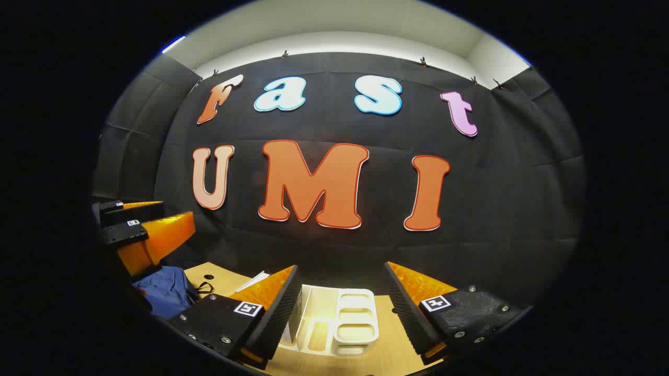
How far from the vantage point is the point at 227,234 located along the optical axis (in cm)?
55.8

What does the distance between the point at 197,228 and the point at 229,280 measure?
310 millimetres

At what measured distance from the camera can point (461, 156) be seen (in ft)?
1.515

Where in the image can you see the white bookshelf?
(355, 324)

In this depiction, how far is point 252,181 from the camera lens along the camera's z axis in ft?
1.694

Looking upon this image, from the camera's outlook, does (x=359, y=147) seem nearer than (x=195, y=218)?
Yes

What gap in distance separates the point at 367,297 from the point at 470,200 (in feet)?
1.675

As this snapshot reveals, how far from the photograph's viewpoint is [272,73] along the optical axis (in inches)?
21.53

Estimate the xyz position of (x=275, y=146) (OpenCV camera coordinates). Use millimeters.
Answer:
(-198, -168, 497)

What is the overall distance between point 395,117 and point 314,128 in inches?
10.80

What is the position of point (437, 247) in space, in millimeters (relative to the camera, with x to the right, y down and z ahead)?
(357, 221, 480)

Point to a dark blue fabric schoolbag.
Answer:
[164, 295]

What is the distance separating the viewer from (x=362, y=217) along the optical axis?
1.603 ft

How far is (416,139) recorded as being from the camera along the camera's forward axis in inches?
18.58

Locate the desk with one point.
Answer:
(387, 354)

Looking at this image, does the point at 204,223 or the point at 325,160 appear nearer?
the point at 325,160

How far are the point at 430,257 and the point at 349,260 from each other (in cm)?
29.7

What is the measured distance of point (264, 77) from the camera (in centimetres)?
54.8

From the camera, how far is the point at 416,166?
18.32 inches
